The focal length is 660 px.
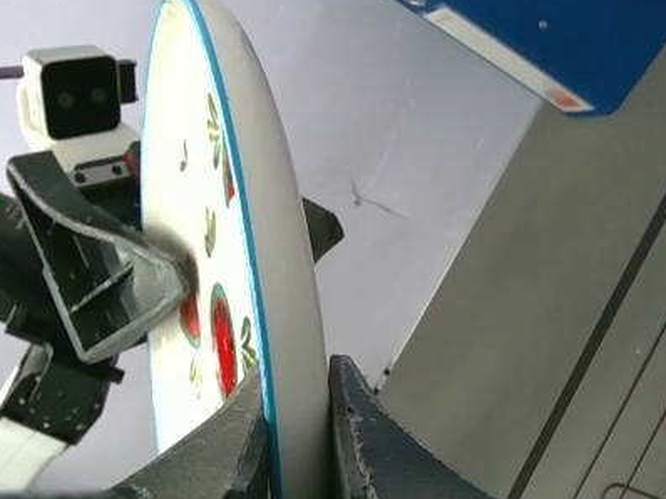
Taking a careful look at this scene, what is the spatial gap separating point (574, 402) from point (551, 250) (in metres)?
0.168

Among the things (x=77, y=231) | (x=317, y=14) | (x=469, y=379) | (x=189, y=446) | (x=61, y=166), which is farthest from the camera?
(x=317, y=14)

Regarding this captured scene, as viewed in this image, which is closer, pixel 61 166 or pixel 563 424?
pixel 61 166

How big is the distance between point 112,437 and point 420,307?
0.446 m

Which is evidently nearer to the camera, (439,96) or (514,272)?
(514,272)

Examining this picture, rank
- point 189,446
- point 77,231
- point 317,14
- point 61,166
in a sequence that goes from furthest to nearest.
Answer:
point 317,14 → point 61,166 → point 77,231 → point 189,446

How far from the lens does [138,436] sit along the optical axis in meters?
0.848

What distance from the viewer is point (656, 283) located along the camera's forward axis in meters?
0.512

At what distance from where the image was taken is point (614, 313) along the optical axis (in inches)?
20.41

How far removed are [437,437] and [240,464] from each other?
0.622 m

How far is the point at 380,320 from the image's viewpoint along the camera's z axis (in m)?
0.898

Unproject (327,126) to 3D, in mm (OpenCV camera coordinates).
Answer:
(-7, -149, 809)

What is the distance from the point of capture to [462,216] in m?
0.885

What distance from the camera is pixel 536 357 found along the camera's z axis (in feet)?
1.955

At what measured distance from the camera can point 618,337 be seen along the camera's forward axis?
522 millimetres

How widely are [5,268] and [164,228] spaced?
15.6 centimetres

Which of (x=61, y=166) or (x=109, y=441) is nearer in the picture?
(x=61, y=166)

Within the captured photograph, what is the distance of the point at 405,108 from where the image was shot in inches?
32.48

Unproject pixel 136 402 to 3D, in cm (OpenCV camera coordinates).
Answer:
(-25.5, 19.8, 83.6)

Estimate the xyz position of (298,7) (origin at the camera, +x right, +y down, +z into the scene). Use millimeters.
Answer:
(-40, -277, 763)

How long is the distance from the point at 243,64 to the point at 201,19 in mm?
18

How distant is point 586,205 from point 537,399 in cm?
19.3

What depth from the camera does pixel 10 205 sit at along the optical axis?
1.226ft
